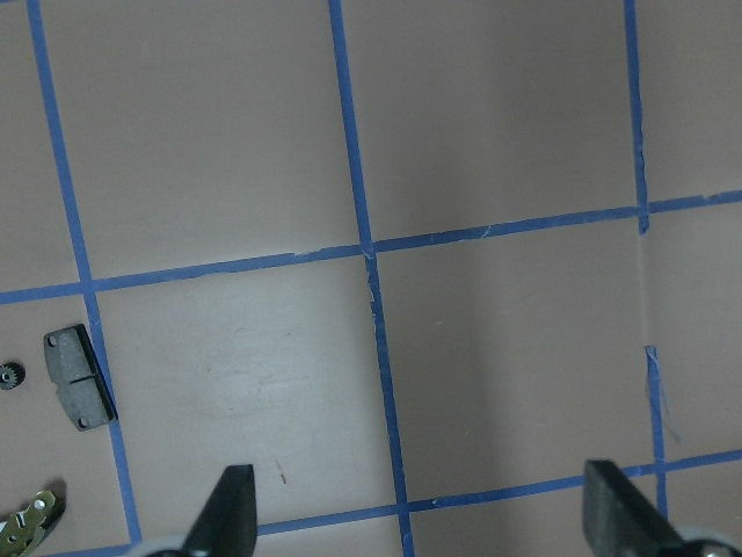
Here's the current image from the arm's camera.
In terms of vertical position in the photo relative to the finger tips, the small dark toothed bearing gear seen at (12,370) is further up.
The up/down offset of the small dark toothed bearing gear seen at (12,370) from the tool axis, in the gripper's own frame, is 4.9 centimetres down.
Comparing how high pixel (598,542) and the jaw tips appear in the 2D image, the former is lower.
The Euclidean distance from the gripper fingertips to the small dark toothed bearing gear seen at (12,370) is 43.2 centimetres.
